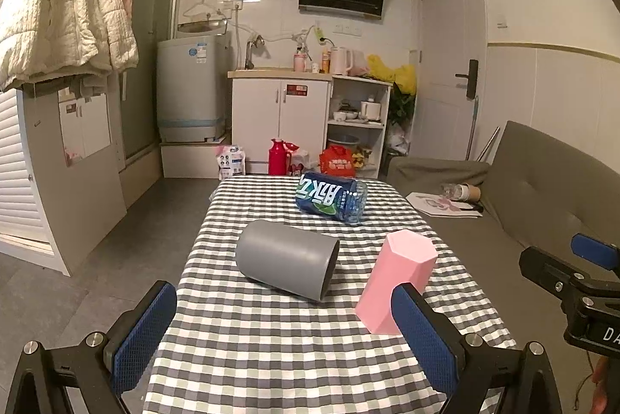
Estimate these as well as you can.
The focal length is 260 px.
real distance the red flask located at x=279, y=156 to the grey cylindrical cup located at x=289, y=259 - 141.6 cm
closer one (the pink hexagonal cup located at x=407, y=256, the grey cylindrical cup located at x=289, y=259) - The pink hexagonal cup
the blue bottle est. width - 6.7 cm
